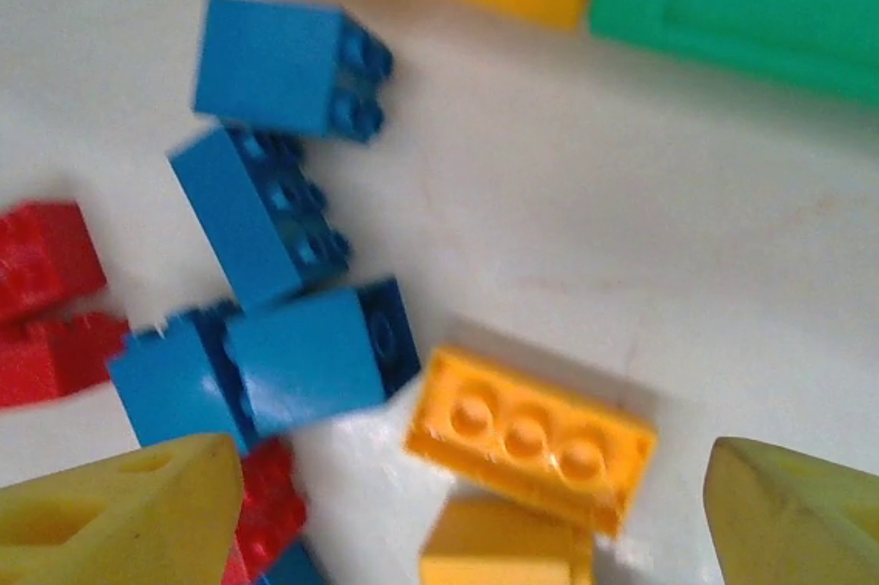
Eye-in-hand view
Query: To bring the yellow lego near (566, 456) to the six-stud blue lego near (288, 67), is the motion to the right or to the left in the image?
Result: left
Query: Is the six-stud blue lego near (288, 67) too wide to fit in the gripper, which opens to 20 mm?
Result: yes
Query: which way does the yellow brick near (496, 561) need to move to get to the six-stud blue lego near (288, 67)? left or right?
Result: left
